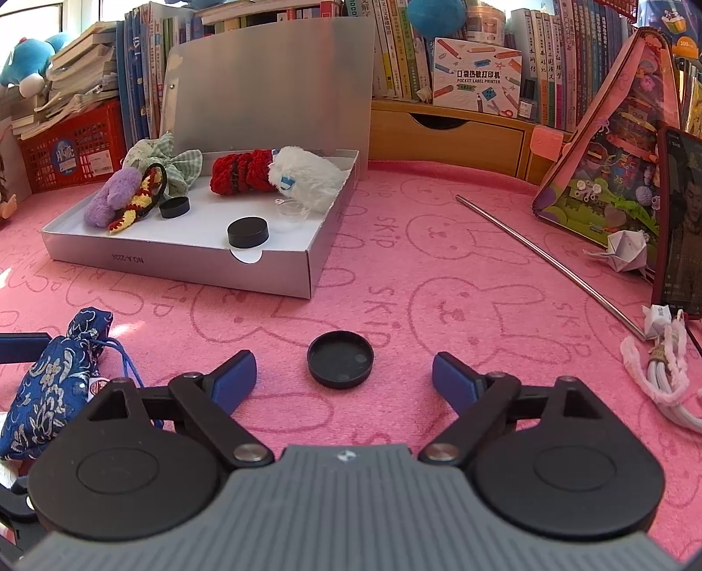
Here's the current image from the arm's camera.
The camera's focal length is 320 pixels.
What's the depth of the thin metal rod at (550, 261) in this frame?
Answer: 23.5 cm
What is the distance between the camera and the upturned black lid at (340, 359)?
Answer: 15.9 cm
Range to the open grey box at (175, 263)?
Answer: 20.0 cm
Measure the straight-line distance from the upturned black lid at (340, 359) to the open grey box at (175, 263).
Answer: 13.0 cm
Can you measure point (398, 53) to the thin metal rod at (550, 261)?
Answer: 35.1 cm
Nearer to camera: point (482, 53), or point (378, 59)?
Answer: point (482, 53)
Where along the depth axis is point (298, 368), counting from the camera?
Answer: 15.9 cm
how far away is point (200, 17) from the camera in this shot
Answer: 33.1 cm
